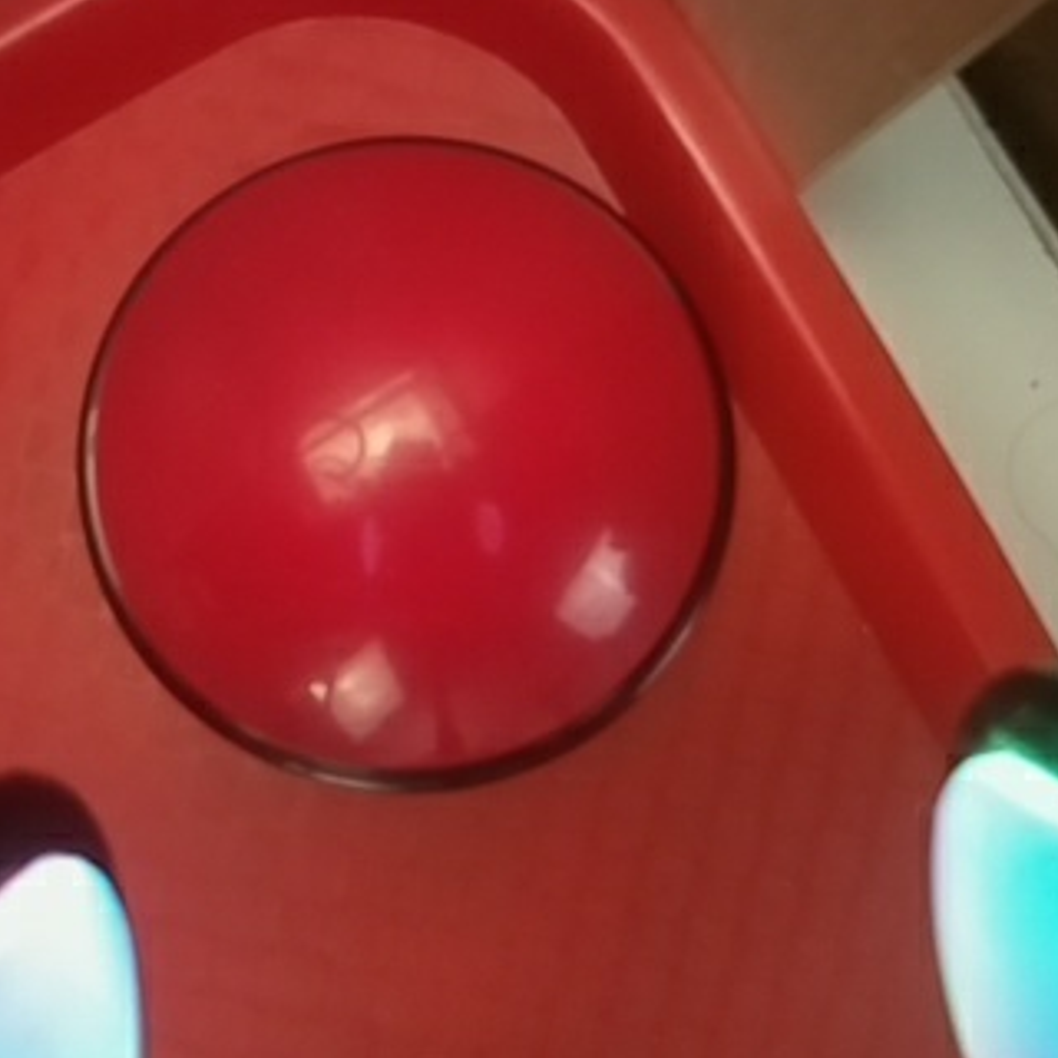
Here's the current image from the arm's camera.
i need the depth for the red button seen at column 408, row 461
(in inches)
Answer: 4.6 inches
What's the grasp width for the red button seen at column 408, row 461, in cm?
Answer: 7.3 centimeters
